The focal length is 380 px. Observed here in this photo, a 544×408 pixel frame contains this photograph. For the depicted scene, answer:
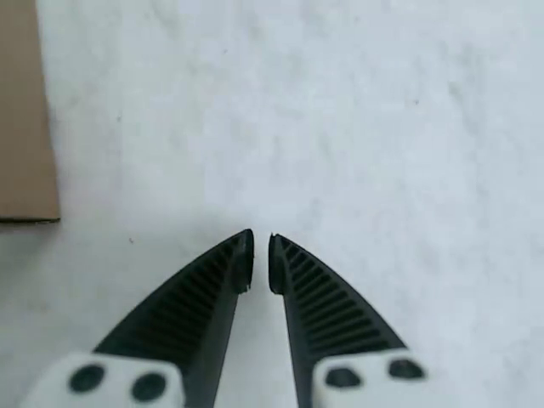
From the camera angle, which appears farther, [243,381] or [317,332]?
[243,381]

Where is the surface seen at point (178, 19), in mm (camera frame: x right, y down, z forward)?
(-48, -89, 187)

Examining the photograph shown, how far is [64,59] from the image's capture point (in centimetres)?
18.4

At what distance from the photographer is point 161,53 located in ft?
0.612

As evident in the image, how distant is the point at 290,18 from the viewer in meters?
0.191

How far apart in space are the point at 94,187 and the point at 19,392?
0.096 meters

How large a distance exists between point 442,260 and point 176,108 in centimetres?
14.8

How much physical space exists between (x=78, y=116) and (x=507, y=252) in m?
0.217

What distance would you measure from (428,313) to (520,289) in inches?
1.89

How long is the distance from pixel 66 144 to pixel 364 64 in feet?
0.488

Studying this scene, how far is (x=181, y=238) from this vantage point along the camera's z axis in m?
0.179

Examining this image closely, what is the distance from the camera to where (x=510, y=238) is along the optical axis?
18.9 cm

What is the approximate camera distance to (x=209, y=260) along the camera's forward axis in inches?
4.76

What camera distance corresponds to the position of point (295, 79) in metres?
0.189

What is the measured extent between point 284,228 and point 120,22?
0.419ft

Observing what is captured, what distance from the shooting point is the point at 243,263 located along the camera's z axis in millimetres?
127

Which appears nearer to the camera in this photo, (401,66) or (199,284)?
(199,284)

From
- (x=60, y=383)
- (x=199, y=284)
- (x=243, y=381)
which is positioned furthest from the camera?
(x=243, y=381)

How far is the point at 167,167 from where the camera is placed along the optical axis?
7.18 inches

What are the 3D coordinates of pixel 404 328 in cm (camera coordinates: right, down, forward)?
(6.0, 5.8, 18.0)

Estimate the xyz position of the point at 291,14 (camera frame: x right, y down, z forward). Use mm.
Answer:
(7, -95, 192)

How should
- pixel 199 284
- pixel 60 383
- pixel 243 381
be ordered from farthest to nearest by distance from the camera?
pixel 243 381, pixel 199 284, pixel 60 383
